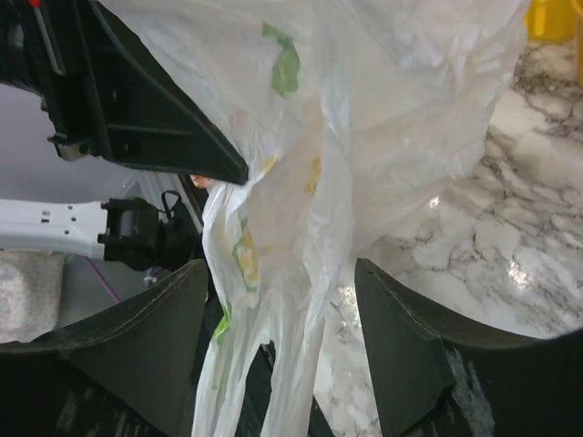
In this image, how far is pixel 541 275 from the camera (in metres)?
0.314

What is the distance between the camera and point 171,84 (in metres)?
0.179

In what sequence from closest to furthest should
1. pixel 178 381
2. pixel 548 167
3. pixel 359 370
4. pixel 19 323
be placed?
1. pixel 178 381
2. pixel 548 167
3. pixel 359 370
4. pixel 19 323

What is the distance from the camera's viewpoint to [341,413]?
14.80 inches

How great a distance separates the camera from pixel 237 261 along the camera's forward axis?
206 millimetres

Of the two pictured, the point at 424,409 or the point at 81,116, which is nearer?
the point at 424,409

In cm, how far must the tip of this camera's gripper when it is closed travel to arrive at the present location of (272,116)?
7.9

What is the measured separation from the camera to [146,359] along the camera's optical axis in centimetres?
8.8

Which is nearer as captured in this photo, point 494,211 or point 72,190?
point 494,211

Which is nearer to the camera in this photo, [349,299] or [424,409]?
[424,409]

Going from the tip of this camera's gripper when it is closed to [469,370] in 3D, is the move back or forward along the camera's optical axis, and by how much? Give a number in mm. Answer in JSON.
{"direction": "back", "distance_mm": 97}

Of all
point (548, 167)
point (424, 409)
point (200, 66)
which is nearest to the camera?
point (424, 409)

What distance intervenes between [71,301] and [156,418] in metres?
0.798

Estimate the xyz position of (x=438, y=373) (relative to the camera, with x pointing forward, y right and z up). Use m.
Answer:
(0.063, 0.026, -0.027)

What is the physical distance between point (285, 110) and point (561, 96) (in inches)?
12.66

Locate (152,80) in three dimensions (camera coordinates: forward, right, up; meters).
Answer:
(0.173, -0.069, 0.068)

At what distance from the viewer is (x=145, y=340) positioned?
8.7cm

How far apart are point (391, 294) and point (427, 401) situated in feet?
0.118

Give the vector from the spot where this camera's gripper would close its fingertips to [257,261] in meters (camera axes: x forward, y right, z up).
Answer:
(0.059, -0.015, -0.004)

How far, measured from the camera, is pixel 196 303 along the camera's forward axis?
0.428ft

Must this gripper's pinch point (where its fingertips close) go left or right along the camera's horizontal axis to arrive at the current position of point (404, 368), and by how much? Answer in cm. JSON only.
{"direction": "right", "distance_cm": 3.2}

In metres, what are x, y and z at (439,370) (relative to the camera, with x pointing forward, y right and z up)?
(0.063, 0.026, -0.027)

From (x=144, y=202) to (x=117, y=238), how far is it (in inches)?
2.52

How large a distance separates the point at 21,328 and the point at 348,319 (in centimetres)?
64.0

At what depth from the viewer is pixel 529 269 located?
320mm

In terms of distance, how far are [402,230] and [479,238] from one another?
7.8cm

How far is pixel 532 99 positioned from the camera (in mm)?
360
